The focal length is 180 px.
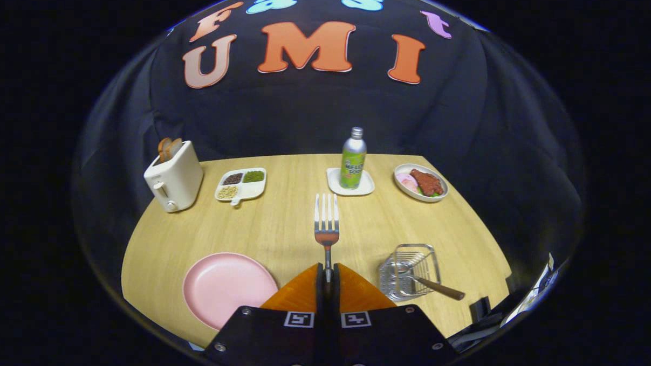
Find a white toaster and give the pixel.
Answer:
(174, 175)

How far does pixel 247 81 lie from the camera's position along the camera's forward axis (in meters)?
0.532

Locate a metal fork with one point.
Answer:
(327, 218)

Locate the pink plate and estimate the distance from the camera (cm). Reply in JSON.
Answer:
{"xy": [225, 286], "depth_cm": 24.1}

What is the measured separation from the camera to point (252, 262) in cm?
28.2

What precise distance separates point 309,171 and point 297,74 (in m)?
0.431

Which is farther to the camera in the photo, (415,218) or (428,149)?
(428,149)

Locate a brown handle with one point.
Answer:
(437, 288)

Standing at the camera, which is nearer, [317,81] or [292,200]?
[292,200]

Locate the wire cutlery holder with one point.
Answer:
[410, 270]

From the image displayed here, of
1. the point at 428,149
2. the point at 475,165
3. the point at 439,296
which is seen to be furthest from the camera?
the point at 428,149

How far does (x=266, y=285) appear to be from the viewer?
0.834ft

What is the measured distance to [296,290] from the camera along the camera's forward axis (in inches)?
3.42

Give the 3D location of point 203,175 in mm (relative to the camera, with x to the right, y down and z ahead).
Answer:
(-487, -43, 587)

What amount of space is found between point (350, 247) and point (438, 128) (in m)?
0.762

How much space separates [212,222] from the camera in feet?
1.284

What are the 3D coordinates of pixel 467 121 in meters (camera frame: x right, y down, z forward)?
(0.683, -0.359, 0.596)

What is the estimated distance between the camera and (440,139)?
72.7 cm

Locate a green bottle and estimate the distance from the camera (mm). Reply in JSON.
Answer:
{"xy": [353, 158], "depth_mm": 448}

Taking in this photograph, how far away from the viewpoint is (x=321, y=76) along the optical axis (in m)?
0.550

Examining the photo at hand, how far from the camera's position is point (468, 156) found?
680 millimetres

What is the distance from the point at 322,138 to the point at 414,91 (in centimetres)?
47.8

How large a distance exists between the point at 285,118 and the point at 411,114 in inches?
21.54
